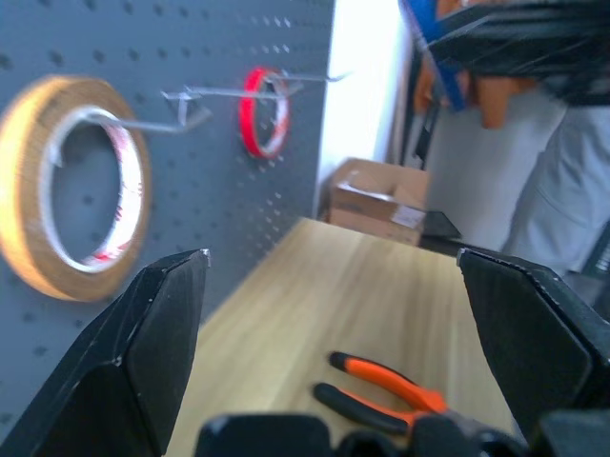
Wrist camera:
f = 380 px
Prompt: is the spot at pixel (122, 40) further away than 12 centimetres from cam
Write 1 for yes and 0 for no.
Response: 1

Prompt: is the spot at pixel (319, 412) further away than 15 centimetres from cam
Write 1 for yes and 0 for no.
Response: 1

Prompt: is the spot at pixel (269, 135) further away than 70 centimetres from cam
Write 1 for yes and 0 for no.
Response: 0

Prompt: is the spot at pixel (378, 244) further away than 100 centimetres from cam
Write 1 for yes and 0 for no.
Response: 0

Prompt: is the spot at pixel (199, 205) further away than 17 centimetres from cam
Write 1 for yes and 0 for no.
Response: 1

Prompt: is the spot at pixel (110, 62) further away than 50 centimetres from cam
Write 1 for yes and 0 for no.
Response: 0

